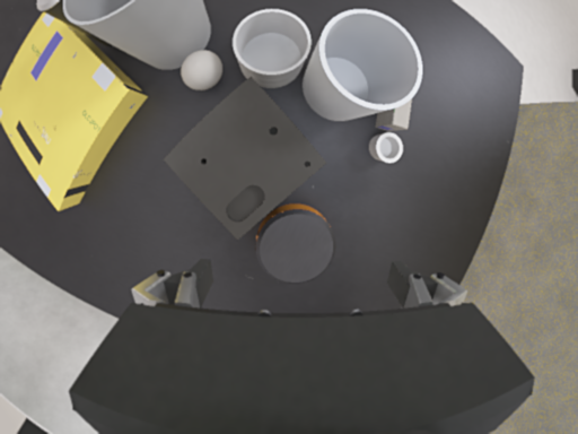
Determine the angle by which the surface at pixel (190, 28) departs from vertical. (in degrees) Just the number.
2

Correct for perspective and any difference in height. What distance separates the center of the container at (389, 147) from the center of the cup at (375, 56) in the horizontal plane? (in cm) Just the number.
8.5

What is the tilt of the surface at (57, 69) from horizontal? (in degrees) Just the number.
0

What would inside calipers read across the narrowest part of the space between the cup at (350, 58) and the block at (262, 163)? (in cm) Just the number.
3.2

